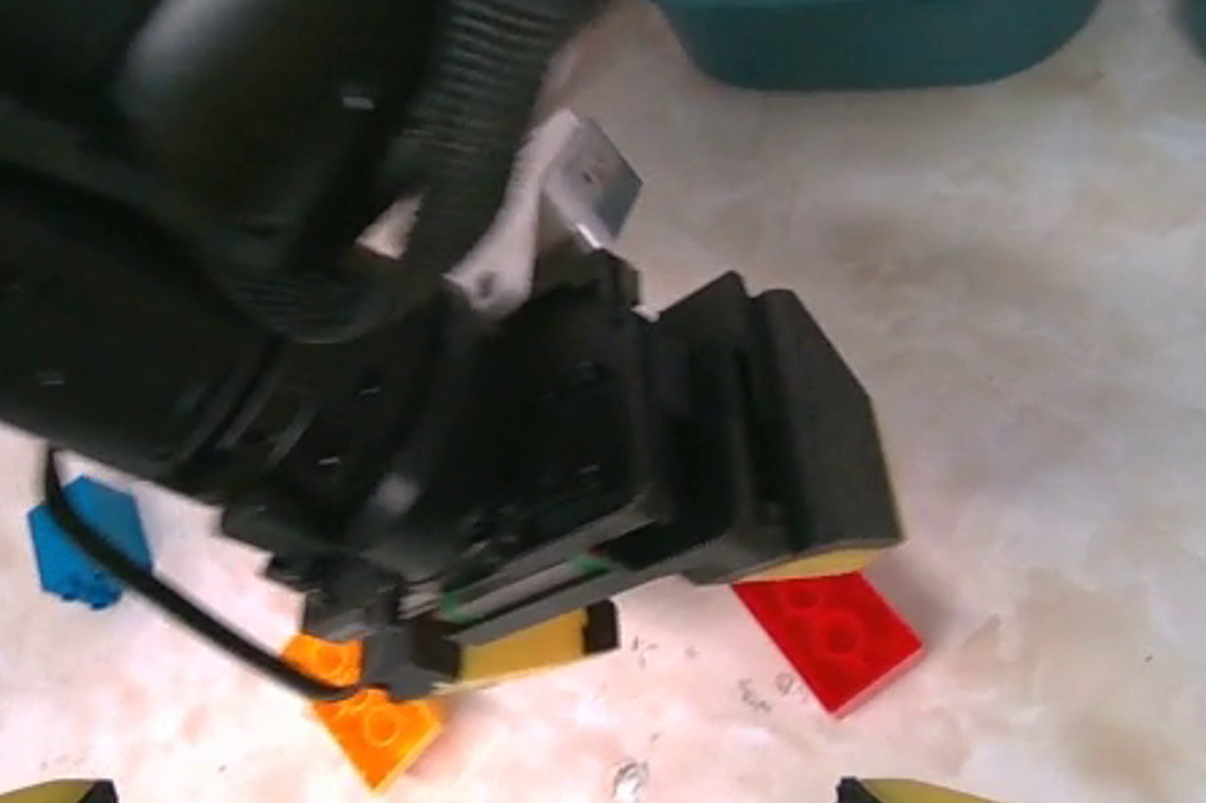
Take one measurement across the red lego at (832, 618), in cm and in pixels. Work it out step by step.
Actual span ≈ 3.1 cm
Edges: (784, 656), (872, 588)
Apparent span = √((872 − 784)² + (656 − 588)²) = 111 px
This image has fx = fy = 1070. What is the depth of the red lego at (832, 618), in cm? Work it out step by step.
Distance = focal length × actual span / apparent span = 1070 × 3.1 / 111 = 29.9 cm
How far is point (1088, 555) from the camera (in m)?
0.29
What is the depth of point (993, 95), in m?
0.35
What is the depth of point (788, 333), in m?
0.21
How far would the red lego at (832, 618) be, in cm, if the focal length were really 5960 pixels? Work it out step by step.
Distance = focal length × actual span / apparent span = 5960 × 3.1 / 111 = 166.5 cm
